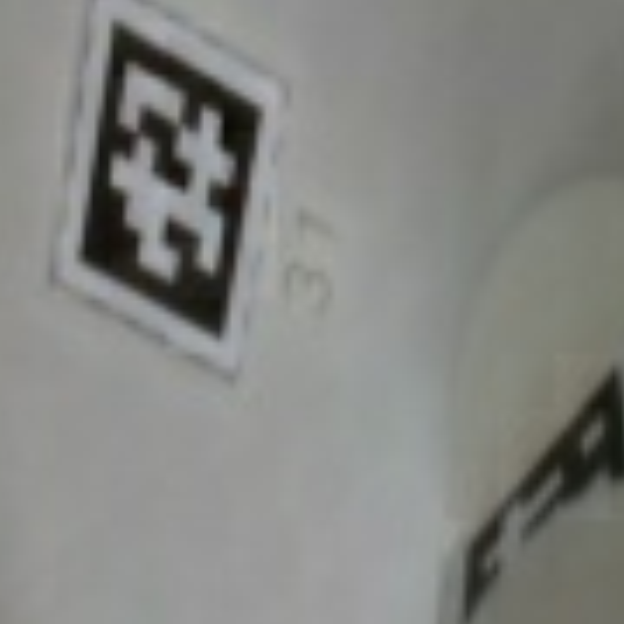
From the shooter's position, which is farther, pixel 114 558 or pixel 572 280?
pixel 114 558

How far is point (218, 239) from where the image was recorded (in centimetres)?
15.2

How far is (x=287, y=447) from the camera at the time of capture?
156 millimetres

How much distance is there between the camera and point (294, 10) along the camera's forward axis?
0.476ft

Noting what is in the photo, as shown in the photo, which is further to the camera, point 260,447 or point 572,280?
point 260,447

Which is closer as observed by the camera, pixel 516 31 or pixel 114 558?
pixel 516 31

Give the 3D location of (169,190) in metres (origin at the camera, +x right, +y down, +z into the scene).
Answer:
(-0.019, -0.009, 0.152)

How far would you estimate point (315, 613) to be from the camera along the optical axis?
0.526ft

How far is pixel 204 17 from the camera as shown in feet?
0.483

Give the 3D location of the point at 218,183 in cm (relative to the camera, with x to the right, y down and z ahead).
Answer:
(-1.2, -1.0, 15.1)

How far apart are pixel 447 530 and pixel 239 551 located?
0.030 m

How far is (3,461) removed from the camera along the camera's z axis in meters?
0.163

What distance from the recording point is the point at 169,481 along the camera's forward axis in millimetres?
160

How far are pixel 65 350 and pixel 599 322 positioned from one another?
0.244 ft

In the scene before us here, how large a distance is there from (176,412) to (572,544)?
0.263 feet

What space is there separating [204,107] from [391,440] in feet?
0.118

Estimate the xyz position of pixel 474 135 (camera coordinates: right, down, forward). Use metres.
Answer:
(0.021, -0.013, 0.144)

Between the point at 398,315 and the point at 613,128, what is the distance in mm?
33

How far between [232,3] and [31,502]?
0.165 ft

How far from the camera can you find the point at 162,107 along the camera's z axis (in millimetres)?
150

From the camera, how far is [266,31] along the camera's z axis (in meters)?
0.146
